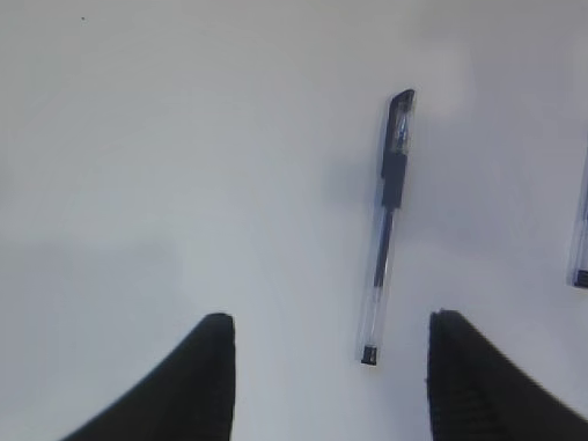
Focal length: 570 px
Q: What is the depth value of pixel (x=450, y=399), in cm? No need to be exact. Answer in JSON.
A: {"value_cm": 10}
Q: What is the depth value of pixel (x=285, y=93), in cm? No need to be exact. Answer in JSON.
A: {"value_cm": 32}
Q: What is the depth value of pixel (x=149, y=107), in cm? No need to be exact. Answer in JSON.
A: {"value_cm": 33}
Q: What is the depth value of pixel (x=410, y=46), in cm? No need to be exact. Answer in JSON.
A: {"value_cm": 33}
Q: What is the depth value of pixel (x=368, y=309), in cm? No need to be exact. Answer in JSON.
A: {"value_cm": 30}
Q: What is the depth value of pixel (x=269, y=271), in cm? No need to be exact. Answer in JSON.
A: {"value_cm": 31}
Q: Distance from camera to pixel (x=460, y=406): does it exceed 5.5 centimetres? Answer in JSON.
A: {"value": true}
